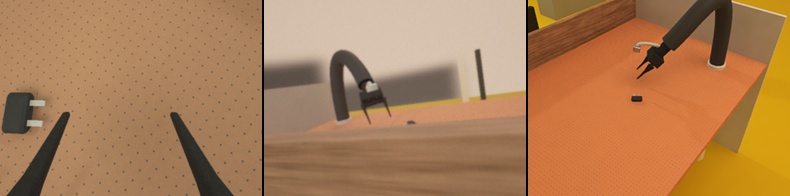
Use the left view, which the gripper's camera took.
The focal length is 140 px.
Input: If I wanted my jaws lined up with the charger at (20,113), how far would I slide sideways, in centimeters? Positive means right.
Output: -10.6
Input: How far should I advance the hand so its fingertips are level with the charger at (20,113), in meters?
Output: 0.031
